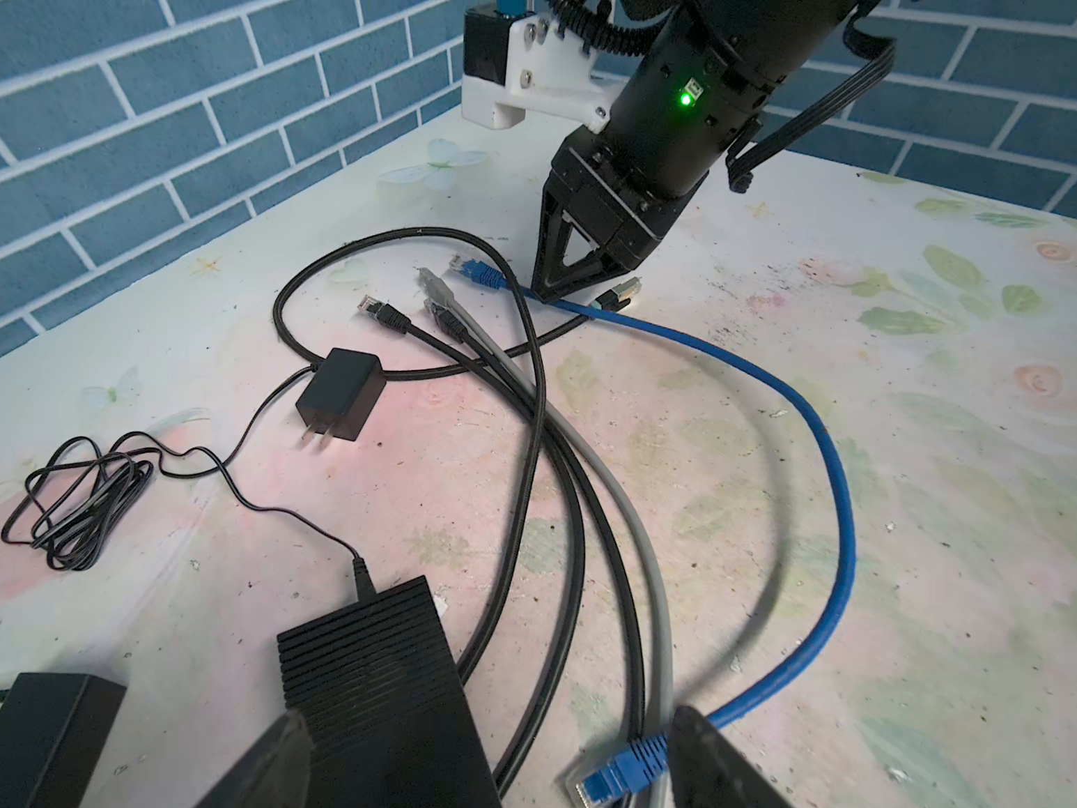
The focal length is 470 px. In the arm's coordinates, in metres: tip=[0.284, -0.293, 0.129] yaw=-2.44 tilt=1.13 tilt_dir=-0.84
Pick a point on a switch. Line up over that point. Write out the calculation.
Switch: pixel (367, 681)
Spot straight below the gripper: (493, 783)
Error right in the image ≈ -0.050 m
Error up in the image ≈ 0.033 m
Image right, in the arm's axes = (cos(yaw), sin(yaw)) = (cos(-2.44), sin(-2.44)) = (-0.764, -0.645)
Image up, in the arm's axes = (-sin(yaw), cos(yaw)) = (0.645, -0.764)
Move = error right × image right + error up × image up = -0.050 × (-0.764, -0.645) + 0.033 × (0.645, -0.764) = (0.059, 0.007) m
Goal = tip + move = (0.284, -0.293) + (0.059, 0.007) = (0.343, -0.286) m
Length of the move = √(0.059² + 0.007²) = 0.059 m
Lined up before moving (within 0.02 m)? 0.059 ≥ 0.02, so no
